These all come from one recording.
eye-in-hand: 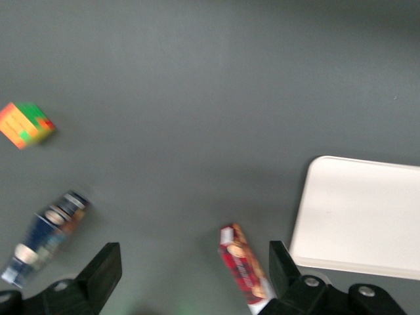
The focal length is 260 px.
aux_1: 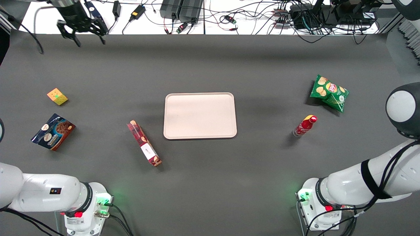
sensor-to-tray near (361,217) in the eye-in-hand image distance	57.4 centimeters
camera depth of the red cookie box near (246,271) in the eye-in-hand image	51.5 centimeters
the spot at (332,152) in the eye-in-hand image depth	54.1 centimeters
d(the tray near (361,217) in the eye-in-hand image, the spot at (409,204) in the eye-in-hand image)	10.6 centimeters
